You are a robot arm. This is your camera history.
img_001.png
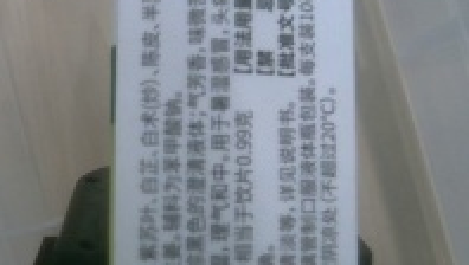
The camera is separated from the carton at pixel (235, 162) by 2.7 in.
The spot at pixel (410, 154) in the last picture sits 10.7 in from the camera.
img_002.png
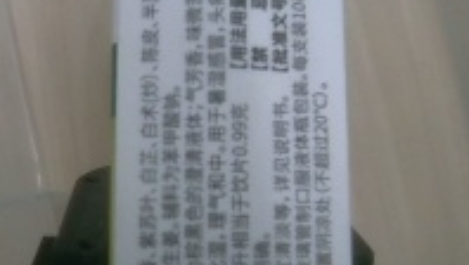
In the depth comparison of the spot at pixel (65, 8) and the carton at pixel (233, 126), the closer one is the carton at pixel (233, 126).
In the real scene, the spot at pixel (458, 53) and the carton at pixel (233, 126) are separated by 6.8 in, point to point.
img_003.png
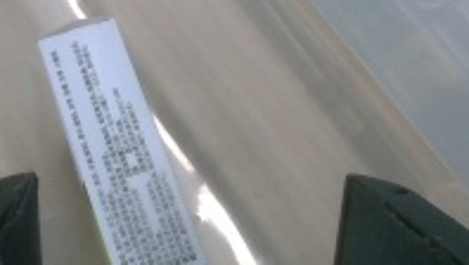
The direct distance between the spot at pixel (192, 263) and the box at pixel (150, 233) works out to 0.6 in.
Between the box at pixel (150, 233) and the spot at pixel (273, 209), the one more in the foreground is the box at pixel (150, 233).
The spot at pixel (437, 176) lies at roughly 11.2 in from the camera.
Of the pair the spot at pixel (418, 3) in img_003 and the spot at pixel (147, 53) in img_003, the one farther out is the spot at pixel (418, 3) in img_003.
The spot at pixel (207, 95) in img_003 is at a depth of 10.7 in.
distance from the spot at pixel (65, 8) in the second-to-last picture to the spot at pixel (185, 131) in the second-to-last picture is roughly 5.8 in
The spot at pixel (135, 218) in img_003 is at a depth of 5.8 in.
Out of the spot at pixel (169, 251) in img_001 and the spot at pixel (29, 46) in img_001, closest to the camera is the spot at pixel (169, 251) in img_001.
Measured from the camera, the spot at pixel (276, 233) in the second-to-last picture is 2.7 in away.
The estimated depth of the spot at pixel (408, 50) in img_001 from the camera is 10.9 in.
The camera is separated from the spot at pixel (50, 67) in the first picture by 9.4 in.
